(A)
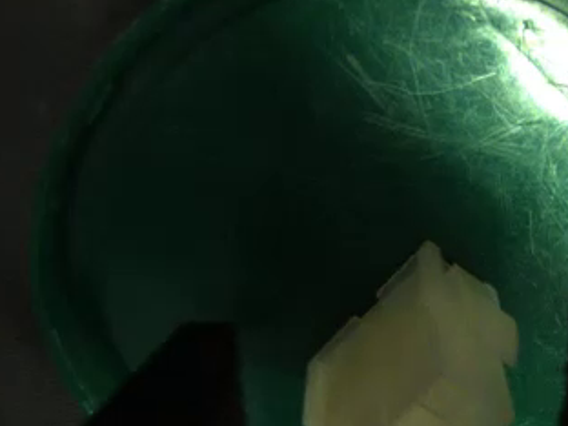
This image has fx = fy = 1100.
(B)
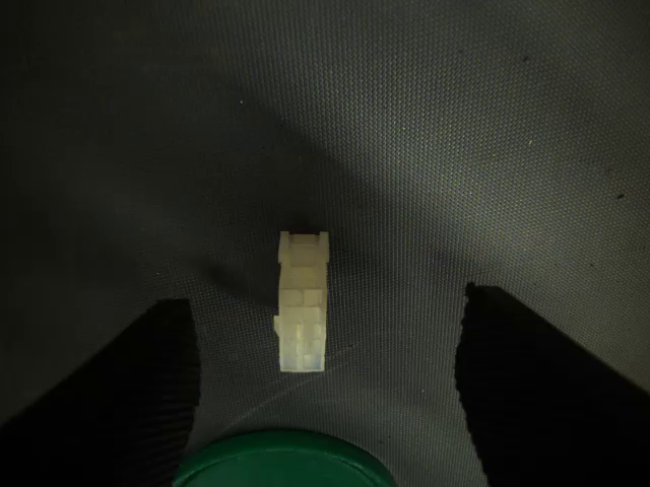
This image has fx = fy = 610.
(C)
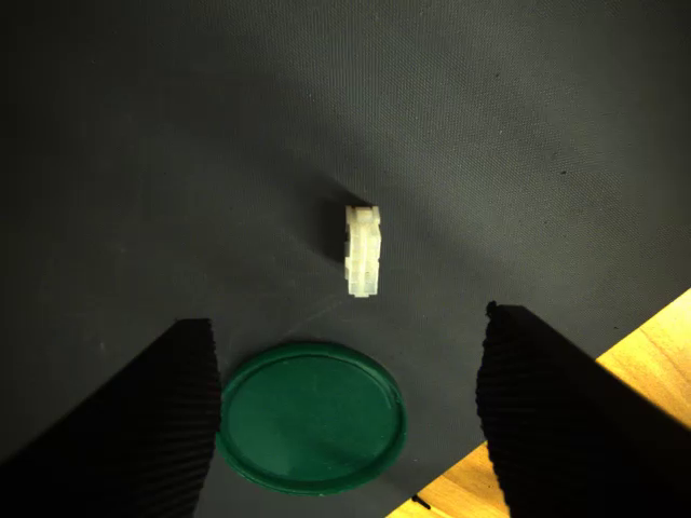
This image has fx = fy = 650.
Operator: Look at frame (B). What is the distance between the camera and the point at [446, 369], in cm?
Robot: 15.9
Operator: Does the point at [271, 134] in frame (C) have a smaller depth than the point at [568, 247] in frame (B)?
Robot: nope
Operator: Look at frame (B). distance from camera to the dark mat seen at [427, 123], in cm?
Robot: 13.0
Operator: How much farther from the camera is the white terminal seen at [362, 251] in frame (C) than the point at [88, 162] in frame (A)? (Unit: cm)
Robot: 5.4
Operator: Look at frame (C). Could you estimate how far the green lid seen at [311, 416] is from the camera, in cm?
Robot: 23.9
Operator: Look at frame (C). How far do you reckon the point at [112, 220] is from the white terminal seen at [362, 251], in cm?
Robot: 7.8
